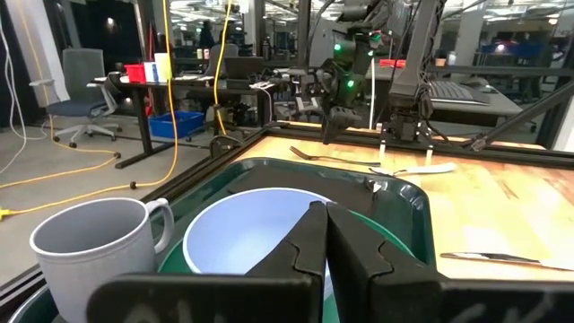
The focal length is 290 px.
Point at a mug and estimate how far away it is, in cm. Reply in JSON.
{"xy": [94, 251], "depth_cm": 21.6}
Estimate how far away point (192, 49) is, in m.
3.50
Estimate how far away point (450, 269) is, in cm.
33.7
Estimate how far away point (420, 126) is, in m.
0.70
